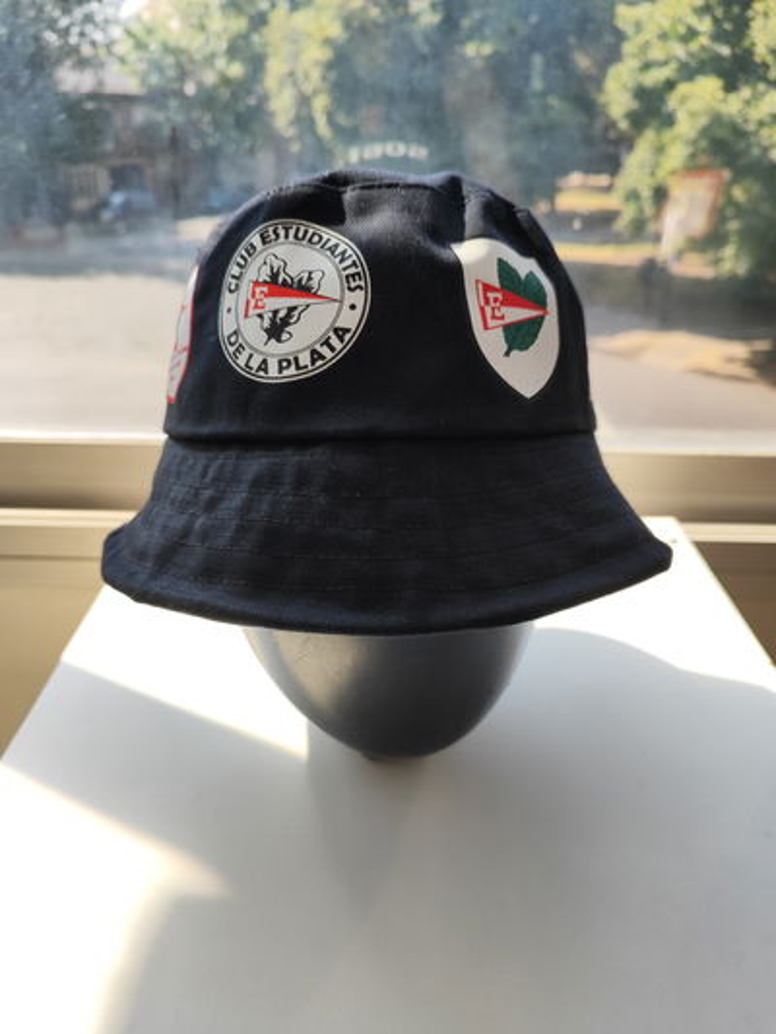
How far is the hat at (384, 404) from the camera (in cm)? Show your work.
Endpoints: (102, 549), (670, 549)
Real span ≈ 25.6 cm
Span in the image = 670 - 102 = 568 px
Focal length ≈ 720 px
Distance from the camera = focal length * real span / span in the image = 720 * 25.6 / 568 = 32.5 cm
